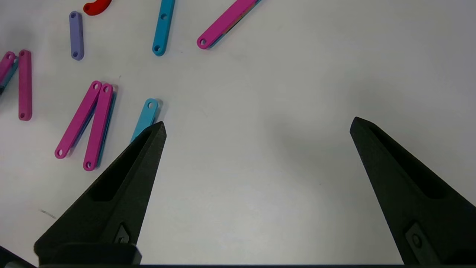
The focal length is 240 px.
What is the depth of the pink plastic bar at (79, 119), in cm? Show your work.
True size ≈ 13.0 cm
Edge pixels: (58, 158), (100, 81)
Size in the image = sqrt((100 - 58)^2 + (158 - 81)^2) = 88 px
Depth = focal length * true size / size in the image = 240 * 13.0 / 88 = 35.5 cm
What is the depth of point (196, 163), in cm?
31.4
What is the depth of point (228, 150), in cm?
30.7
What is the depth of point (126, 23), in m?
0.38
